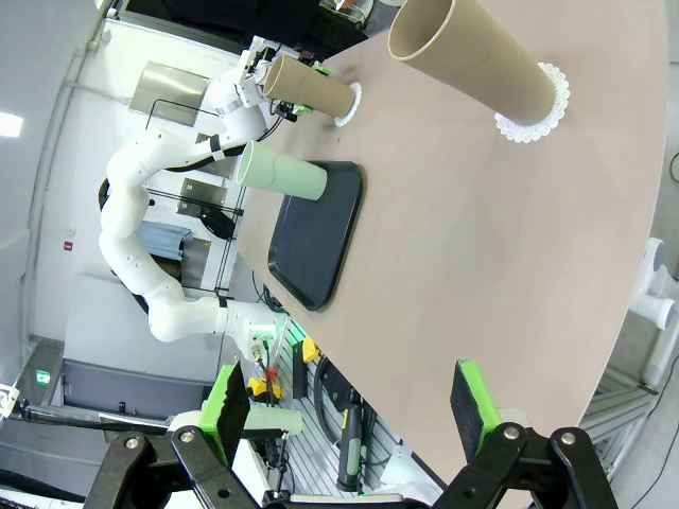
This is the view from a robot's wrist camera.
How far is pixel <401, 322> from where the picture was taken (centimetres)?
Pixel <401, 322> sits about 46.5 centimetres away.
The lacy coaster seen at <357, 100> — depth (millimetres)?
Approximately 687 millimetres.
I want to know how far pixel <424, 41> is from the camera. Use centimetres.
Depth: 31.0 centimetres.
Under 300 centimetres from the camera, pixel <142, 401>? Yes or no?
no
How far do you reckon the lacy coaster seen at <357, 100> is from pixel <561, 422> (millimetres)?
My estimate is 635 millimetres.
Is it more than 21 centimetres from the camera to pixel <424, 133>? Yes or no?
yes
